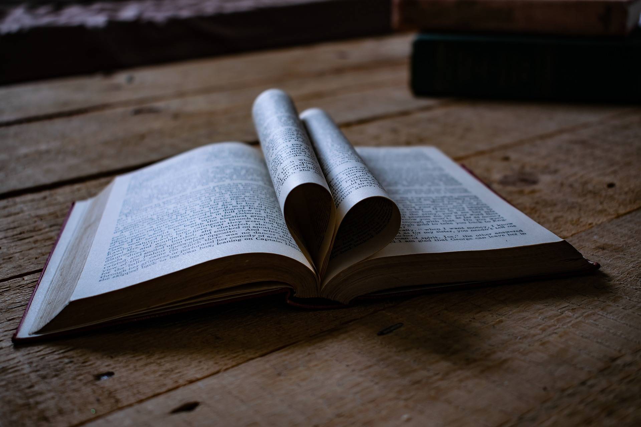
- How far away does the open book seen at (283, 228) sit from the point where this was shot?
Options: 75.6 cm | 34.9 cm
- 34.9 cm
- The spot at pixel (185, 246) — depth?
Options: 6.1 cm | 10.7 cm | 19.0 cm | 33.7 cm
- 33.7 cm
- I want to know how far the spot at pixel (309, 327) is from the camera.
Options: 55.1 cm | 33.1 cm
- 33.1 cm
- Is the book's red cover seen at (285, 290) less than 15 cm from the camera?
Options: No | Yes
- No
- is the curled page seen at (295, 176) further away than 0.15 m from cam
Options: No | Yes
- Yes
